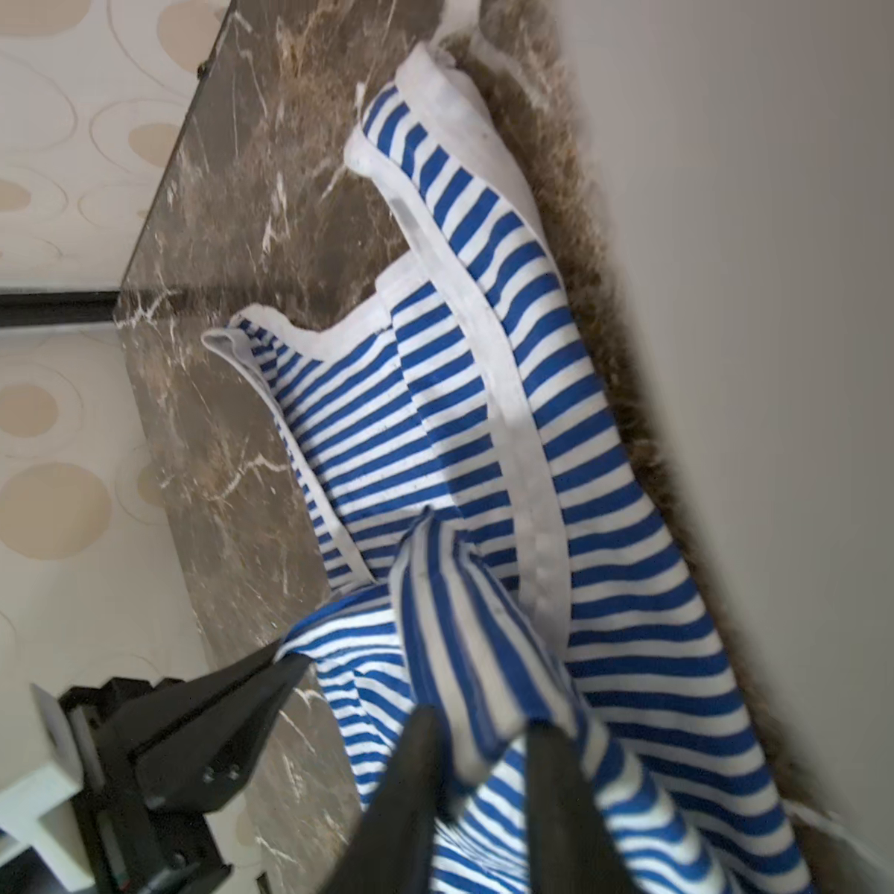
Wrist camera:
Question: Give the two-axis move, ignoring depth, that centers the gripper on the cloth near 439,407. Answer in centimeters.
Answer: Left by 1.6 cm, up by 1.7 cm.

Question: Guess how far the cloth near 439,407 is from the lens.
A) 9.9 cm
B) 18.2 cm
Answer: B

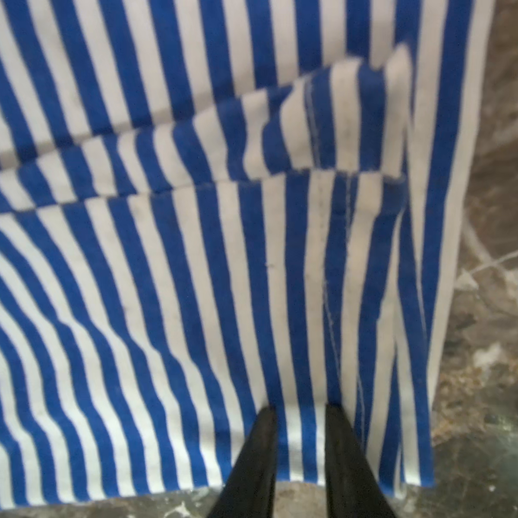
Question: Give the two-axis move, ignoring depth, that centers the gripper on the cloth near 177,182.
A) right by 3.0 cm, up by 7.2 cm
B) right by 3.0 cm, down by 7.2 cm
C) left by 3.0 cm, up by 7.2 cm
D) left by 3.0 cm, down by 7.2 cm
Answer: C

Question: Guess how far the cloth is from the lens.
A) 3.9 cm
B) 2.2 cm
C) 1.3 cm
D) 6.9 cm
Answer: D

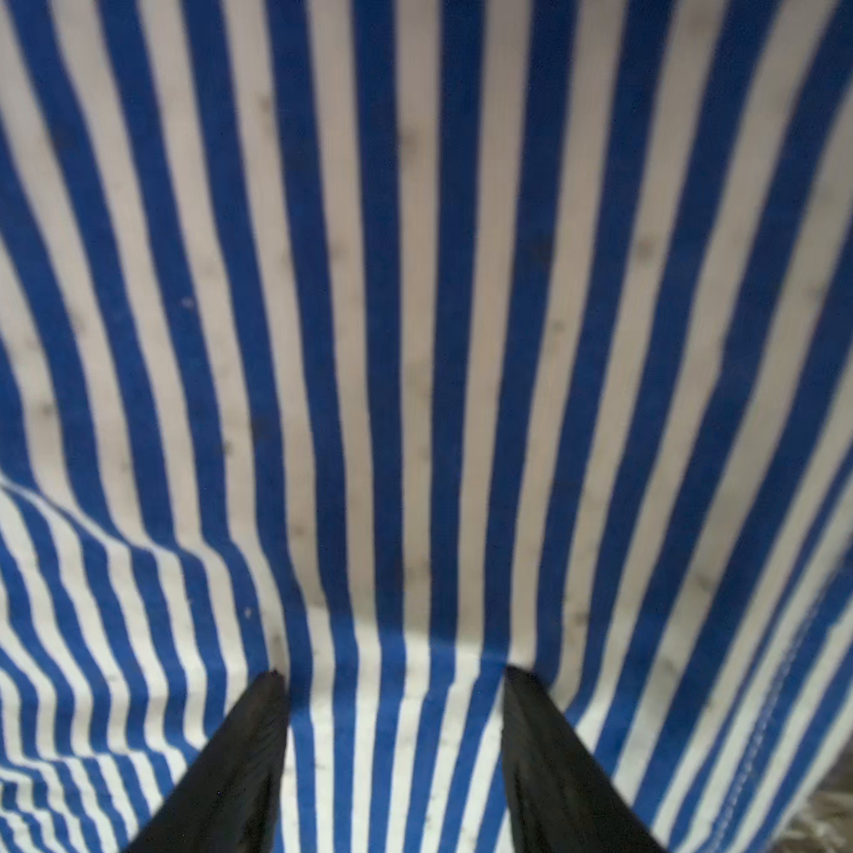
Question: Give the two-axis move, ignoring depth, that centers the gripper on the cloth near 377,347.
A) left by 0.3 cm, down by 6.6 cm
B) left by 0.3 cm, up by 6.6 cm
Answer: B

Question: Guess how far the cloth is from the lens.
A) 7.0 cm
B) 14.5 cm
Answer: A

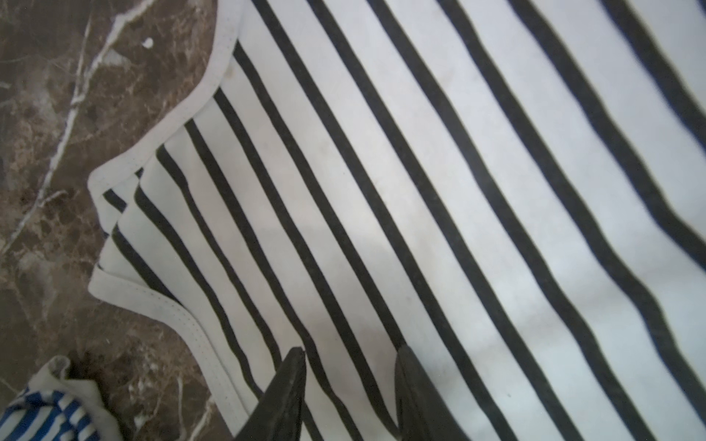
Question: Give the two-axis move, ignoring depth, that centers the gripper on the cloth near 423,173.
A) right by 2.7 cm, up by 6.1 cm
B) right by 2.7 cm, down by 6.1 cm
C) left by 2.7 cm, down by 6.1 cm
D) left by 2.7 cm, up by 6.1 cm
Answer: A

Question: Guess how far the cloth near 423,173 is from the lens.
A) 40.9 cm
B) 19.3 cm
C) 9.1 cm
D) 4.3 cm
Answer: C

